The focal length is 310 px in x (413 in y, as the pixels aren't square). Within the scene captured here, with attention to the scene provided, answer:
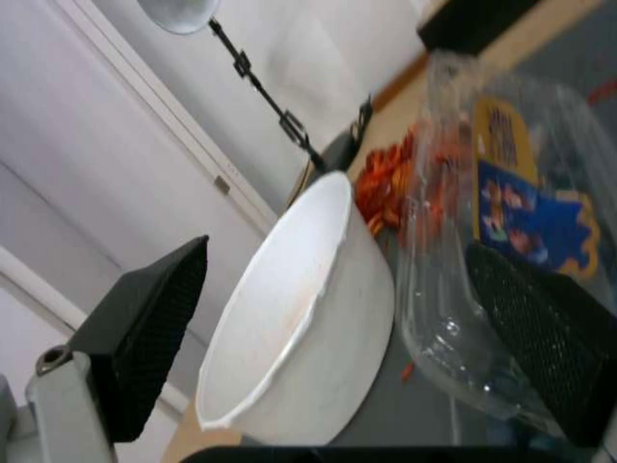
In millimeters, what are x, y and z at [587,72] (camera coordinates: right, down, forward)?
(241, -104, 264)

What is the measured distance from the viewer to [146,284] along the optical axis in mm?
87

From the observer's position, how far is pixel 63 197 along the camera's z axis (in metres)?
0.914

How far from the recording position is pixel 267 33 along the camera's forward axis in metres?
0.752

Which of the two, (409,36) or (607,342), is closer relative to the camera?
(607,342)

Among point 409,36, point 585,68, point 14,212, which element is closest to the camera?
point 585,68

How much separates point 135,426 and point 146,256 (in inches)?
39.99

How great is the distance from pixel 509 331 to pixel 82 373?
0.371 ft

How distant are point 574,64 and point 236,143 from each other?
90.3 centimetres

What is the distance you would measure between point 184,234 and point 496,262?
955 mm

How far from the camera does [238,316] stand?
0.402 metres

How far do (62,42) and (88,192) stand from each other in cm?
30.3

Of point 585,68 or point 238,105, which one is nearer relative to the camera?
point 585,68

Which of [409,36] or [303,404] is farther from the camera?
[409,36]

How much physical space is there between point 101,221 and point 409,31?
3.054 ft

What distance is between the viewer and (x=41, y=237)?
82.6 cm

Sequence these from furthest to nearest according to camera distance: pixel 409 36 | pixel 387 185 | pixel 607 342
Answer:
pixel 409 36 → pixel 387 185 → pixel 607 342

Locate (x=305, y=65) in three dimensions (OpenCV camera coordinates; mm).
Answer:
(-6, -310, 764)

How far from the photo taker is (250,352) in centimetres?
38.6

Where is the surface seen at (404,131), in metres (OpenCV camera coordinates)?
(0.162, -0.127, 0.517)

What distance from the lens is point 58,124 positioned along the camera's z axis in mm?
851

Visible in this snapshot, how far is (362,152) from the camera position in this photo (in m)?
0.625

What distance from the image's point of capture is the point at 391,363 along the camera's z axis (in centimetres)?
26.7
